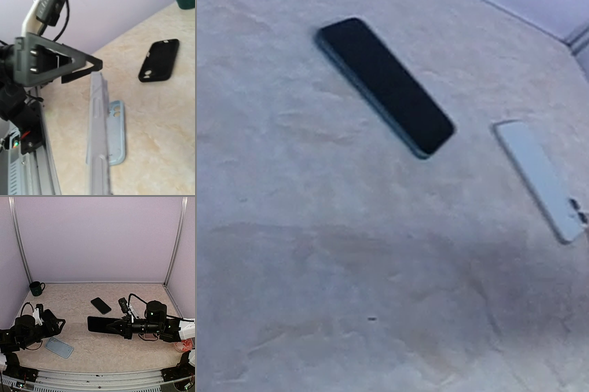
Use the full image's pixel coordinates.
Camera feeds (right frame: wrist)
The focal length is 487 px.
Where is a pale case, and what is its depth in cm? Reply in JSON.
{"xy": [541, 178], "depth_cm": 50.8}
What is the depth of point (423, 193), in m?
0.39
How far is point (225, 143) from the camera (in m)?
0.30
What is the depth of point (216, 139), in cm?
29.7
